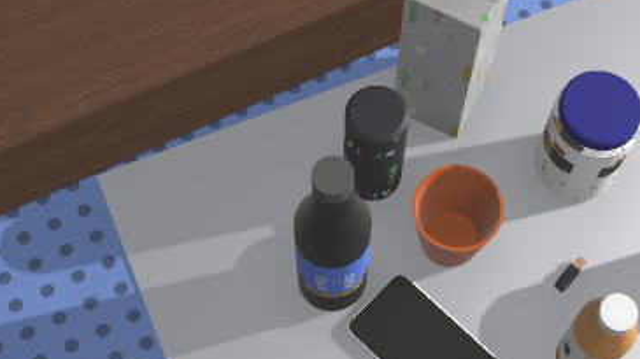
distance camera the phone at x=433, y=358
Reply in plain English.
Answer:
The phone at x=433, y=358 has a depth from the camera of 968 mm.
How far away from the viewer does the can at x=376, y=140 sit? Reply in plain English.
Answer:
The scene depth at the can at x=376, y=140 is 913 mm.
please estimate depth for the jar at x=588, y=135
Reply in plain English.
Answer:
In camera coordinates, the jar at x=588, y=135 has a depth of 919 mm.
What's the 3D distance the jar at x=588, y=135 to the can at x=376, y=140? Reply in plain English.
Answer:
Measured in 3D, the distance from the jar at x=588, y=135 to the can at x=376, y=140 is 178 mm.
